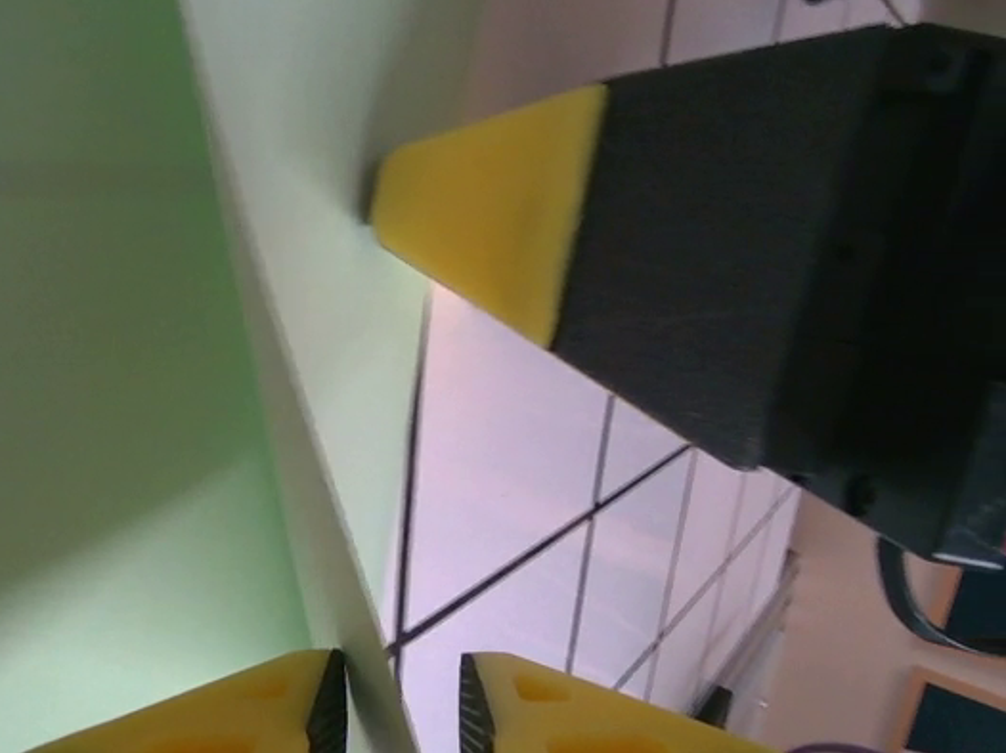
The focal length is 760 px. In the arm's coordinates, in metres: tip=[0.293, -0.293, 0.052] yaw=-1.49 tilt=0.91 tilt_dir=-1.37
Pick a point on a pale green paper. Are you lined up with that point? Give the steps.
Pale green paper: pixel (71, 553)
Spot straight below the gripper: (188, 568)
Offset right in the picture ≈ -0.018 m
Offset up in the picture ≈ 0.012 m
Picture right, in the arm's axes = (cos(yaw), sin(yaw)) = (cos(-1.49), sin(-1.49)) = (0.081, -0.997)
Picture up, in the arm's axes = (-sin(yaw), cos(yaw)) = (0.997, 0.081)
Move = offset right × picture right + offset up × picture up = -0.018 × (0.081, -0.997) + 0.012 × (0.997, 0.081) = (0.011, 0.019) m
Goal = tip + move = (0.293, -0.293) + (0.011, 0.019) = (0.304, -0.274) m
Distance to move = √(0.011² + 0.019²) = 0.022 m
Lined up (within 0.02 m)? 0.022 ≥ 0.02, so no
